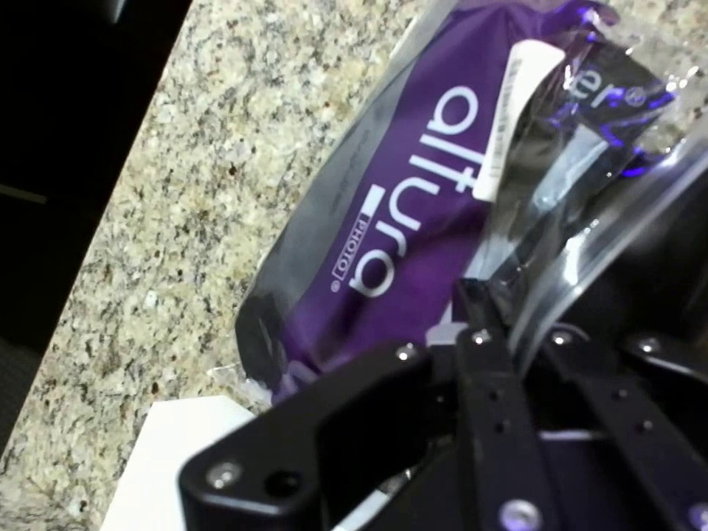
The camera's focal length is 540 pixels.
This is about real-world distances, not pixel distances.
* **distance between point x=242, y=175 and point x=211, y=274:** 5.4 cm
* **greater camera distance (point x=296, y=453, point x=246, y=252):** point x=246, y=252
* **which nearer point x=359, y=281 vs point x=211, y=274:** point x=359, y=281
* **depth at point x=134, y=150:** 32.7 cm
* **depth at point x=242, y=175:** 28.9 cm
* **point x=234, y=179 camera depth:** 29.1 cm
